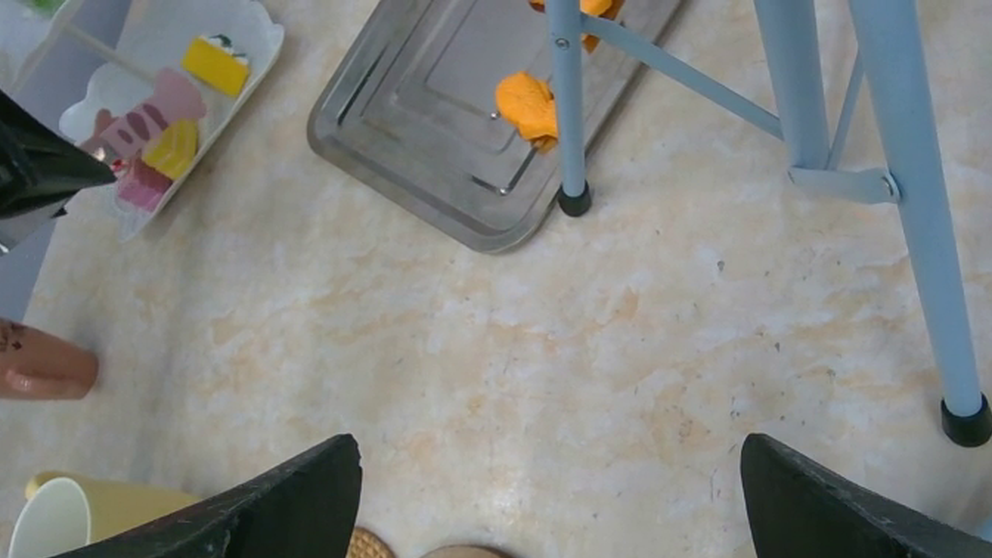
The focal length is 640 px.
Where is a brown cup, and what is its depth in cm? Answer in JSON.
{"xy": [8, 360], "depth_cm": 51.4}
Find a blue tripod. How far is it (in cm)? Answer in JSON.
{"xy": [908, 185], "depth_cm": 18.0}
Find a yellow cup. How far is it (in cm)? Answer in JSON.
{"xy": [81, 510], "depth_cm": 39.4}
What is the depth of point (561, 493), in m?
0.362
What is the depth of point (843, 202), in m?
0.334
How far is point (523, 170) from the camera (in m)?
0.429
